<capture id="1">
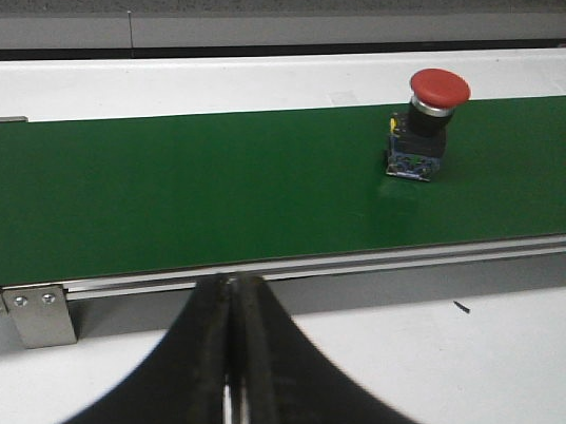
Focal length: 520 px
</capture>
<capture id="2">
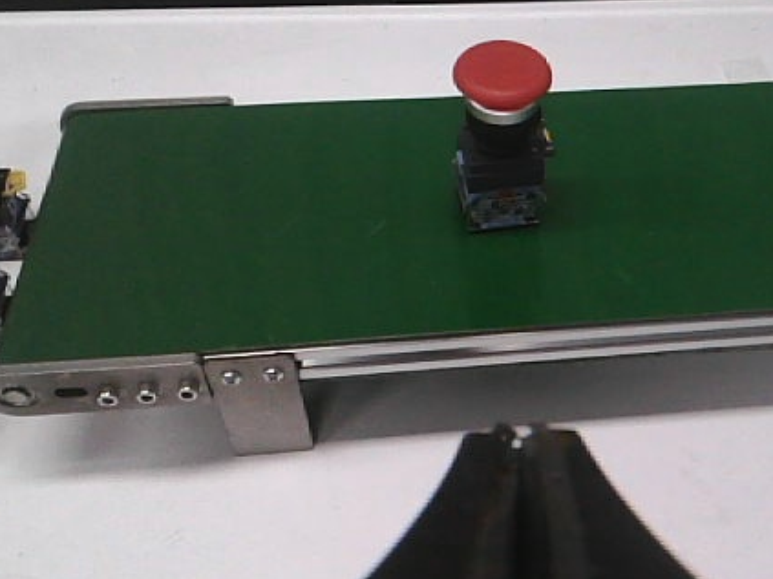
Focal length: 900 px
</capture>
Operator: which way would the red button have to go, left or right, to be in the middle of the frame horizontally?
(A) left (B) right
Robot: (A)
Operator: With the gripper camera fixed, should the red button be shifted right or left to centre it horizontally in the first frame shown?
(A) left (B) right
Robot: (A)
